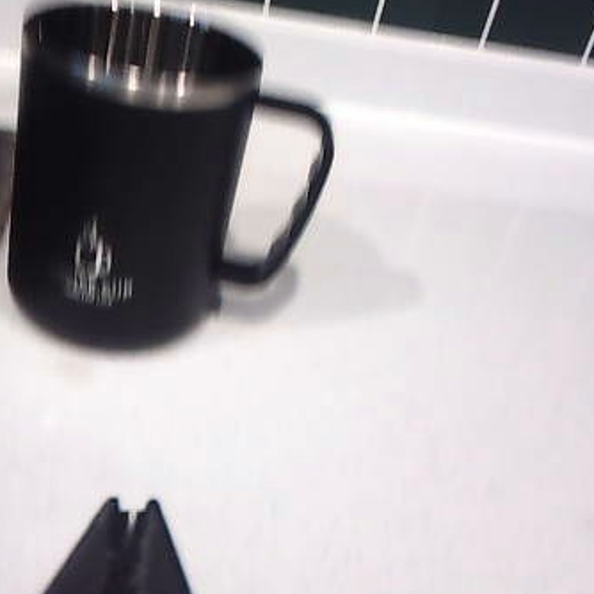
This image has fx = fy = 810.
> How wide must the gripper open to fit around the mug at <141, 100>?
111 millimeters
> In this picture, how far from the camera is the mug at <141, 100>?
248 millimeters
